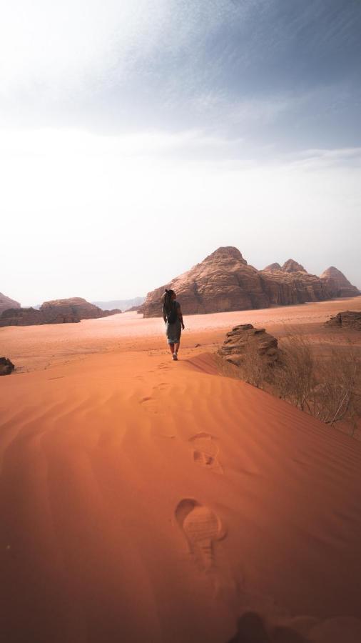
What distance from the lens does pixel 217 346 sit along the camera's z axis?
11078 mm

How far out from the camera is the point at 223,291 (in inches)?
2023

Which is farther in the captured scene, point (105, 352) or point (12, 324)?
point (12, 324)

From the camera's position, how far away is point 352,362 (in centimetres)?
444

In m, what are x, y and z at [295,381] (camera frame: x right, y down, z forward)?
(2.00, 1.04, 4.72)

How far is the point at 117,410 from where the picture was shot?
8.46 feet

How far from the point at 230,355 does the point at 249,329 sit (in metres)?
1.52

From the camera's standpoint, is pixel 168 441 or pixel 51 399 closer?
pixel 168 441

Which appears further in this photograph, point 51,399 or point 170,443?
point 51,399

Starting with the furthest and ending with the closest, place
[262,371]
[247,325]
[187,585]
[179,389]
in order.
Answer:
[247,325] > [262,371] > [179,389] > [187,585]

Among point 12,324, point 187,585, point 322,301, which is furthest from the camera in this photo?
point 322,301

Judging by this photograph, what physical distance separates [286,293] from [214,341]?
159 ft

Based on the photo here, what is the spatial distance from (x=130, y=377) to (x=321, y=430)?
272 centimetres

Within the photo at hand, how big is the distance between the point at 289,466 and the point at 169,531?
3.63 feet

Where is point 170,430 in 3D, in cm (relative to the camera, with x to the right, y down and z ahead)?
(-8, 92, 229)

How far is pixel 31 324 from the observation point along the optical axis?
46500 millimetres

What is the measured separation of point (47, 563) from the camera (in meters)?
1.04

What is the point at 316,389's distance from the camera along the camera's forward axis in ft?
15.2

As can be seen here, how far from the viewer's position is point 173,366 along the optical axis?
580 cm

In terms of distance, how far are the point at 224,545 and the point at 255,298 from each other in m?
53.9

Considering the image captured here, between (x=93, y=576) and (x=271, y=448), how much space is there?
1.61 meters

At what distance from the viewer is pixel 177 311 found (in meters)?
6.39

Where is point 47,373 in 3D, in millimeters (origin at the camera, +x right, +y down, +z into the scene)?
(-2872, 1116, 5879)
